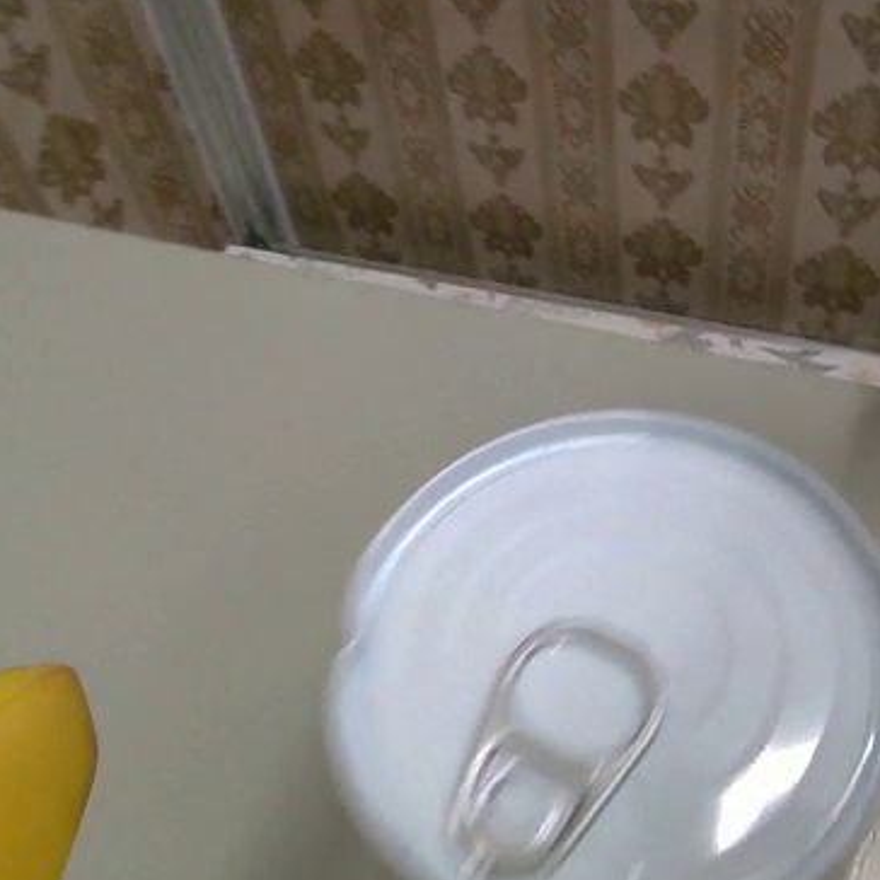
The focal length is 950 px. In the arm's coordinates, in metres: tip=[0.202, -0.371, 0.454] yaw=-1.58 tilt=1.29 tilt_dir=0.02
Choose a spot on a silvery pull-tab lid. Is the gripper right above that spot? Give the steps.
Silvery pull-tab lid: pixel (622, 678)
Where the gripper would land: (580, 809)
Error right in the image: about 0.006 m
Error up in the image: about 0.016 m
Image right, in the arm's axes = (cos(yaw), sin(yaw)) = (cos(-1.58), sin(-1.58)) = (-0.009, -1.000)
Image up, in the arm's axes = (-sin(yaw), cos(yaw)) = (1.000, -0.009)
Move = error right * image right + error up * image up = 0.006 * (-0.009, -1.000) + 0.016 * (1.000, -0.009) = (0.016, -0.006) m
New position = tip + move = (0.202, -0.371) + (0.016, -0.006) = (0.218, -0.377) m
Length of the move = sqrt(0.016^2 + (-0.006)^2) = 0.017 m
Lined up (within 0.02 m)? 0.017 < 0.02, so yes
